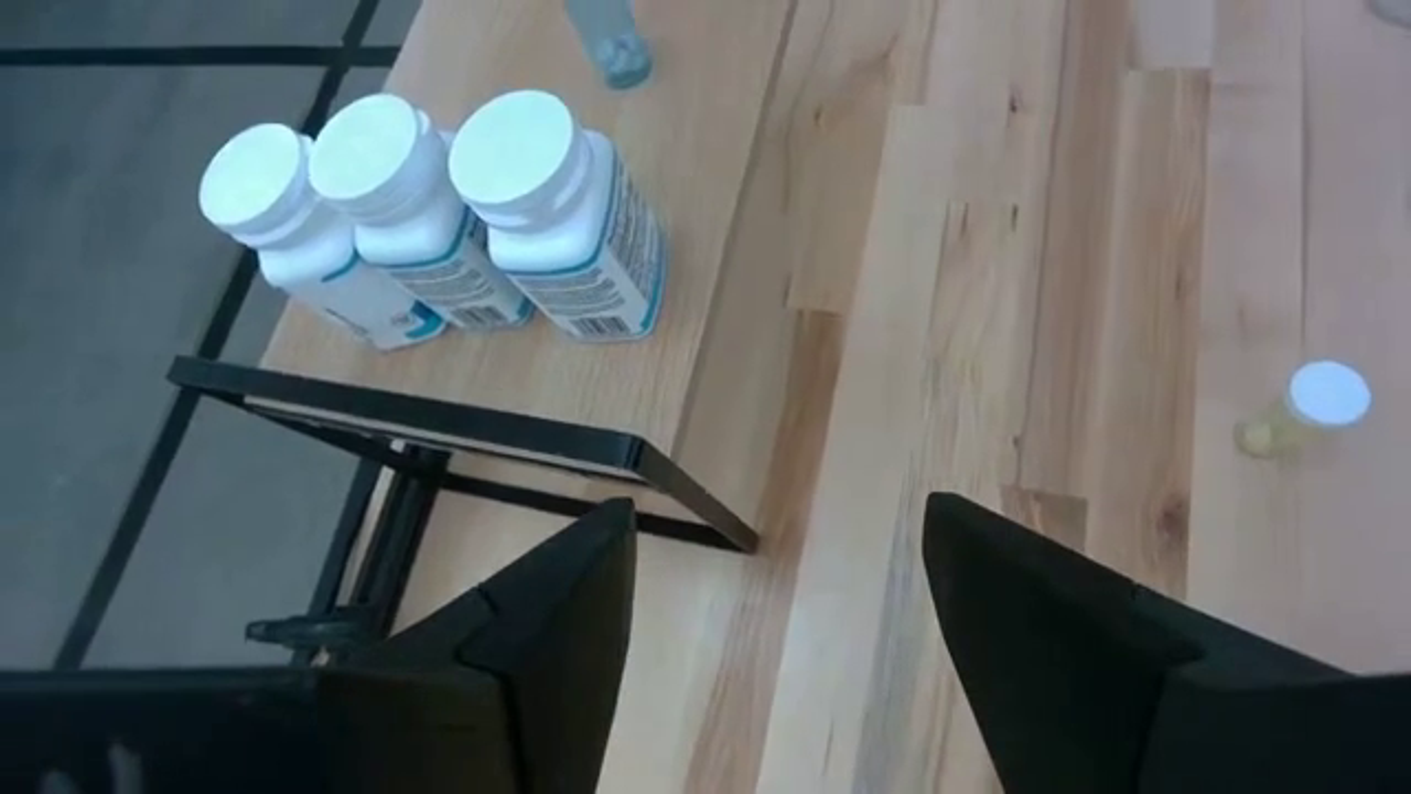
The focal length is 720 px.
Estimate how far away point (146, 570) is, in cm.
142.2
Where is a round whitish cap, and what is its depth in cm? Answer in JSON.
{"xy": [516, 151], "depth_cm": 20.0}
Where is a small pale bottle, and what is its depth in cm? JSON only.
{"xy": [1326, 400], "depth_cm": 27.8}
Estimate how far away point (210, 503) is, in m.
1.439
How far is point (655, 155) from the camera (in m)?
0.293
